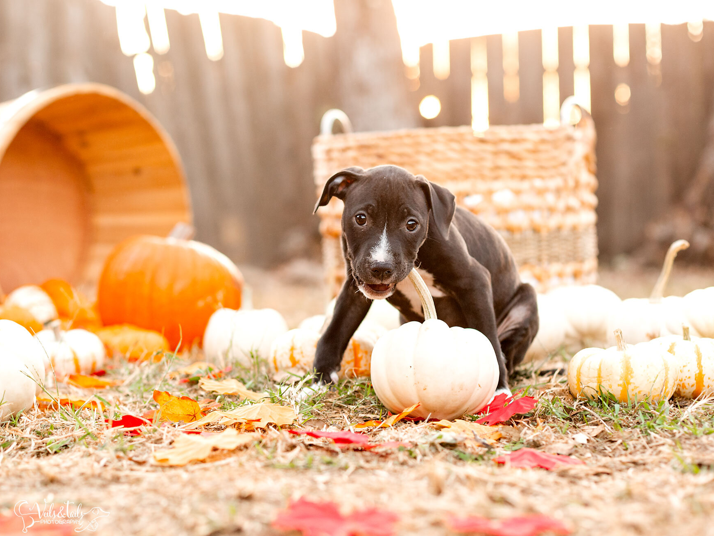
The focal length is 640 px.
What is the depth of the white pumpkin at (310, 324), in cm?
329.5
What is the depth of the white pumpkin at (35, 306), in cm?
373.4
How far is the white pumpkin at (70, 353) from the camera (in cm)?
311.5
